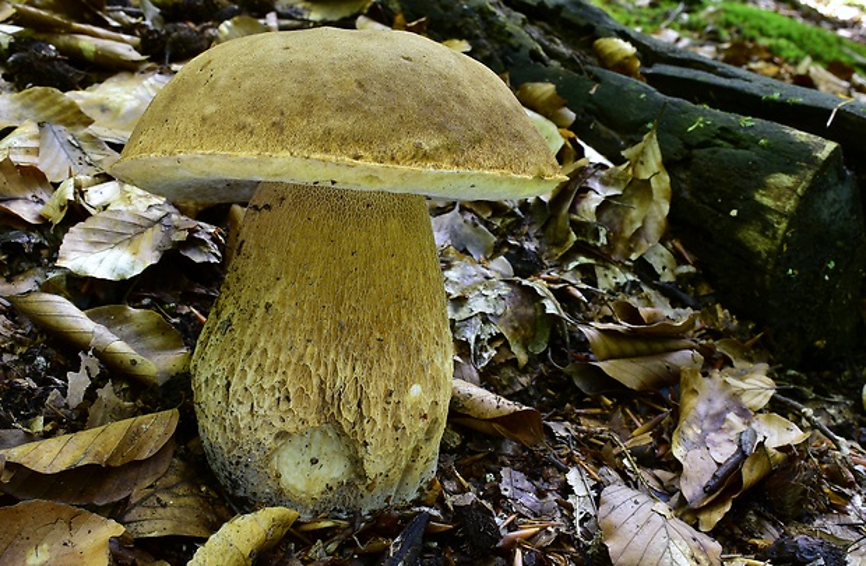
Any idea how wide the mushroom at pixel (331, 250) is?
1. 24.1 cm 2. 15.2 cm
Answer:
2
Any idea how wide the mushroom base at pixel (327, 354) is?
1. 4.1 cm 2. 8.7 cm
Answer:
2
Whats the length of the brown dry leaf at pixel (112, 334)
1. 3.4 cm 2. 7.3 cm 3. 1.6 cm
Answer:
2
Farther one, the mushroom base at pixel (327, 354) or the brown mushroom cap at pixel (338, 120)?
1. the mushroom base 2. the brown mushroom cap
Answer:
1
